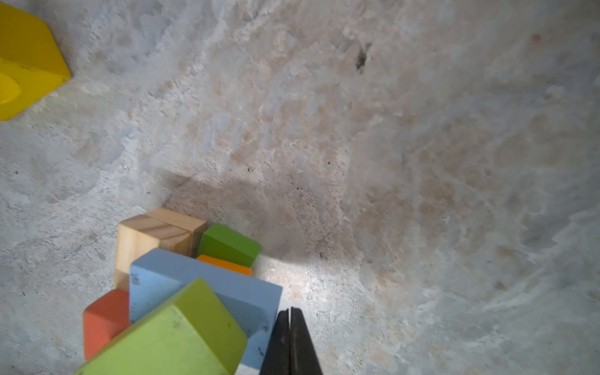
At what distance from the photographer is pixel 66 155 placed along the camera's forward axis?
128 millimetres

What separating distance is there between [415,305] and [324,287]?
1.96 inches

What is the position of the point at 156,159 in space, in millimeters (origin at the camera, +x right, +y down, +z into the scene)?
(-76, -23, 120)

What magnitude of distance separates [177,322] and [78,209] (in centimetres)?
12.8

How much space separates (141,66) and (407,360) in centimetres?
21.4

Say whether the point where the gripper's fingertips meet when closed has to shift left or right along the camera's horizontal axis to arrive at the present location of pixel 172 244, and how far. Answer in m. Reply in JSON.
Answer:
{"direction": "left", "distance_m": 0.053}

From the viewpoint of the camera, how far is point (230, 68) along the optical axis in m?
0.103

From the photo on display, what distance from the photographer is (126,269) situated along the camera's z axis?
0.103m

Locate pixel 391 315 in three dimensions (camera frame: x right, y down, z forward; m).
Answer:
(0.058, 0.060, 0.120)

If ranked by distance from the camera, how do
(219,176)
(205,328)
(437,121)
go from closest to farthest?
1. (205,328)
2. (437,121)
3. (219,176)

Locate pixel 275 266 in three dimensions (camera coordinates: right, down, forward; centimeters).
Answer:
(-0.8, 3.5, 12.4)

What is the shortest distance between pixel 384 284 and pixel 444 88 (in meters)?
0.093

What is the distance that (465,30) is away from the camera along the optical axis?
0.086m

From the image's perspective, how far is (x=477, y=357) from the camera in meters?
0.117

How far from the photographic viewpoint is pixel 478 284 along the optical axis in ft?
0.355

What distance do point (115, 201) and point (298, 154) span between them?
0.117m

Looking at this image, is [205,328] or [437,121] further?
[437,121]

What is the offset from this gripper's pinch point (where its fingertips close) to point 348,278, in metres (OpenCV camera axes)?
(0.035, -0.010, 0.024)

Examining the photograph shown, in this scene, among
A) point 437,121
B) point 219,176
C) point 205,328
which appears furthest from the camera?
point 219,176

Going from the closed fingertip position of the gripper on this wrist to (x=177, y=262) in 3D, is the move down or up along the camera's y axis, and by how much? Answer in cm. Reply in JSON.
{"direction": "up", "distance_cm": 2.7}

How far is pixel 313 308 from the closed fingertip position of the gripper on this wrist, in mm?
37

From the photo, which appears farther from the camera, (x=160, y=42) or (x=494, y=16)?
(x=160, y=42)

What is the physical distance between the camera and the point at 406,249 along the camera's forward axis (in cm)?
11.0

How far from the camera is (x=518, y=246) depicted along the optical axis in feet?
0.332

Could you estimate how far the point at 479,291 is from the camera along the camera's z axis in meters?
0.109

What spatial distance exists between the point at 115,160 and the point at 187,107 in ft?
0.182

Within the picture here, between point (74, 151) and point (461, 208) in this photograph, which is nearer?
point (461, 208)
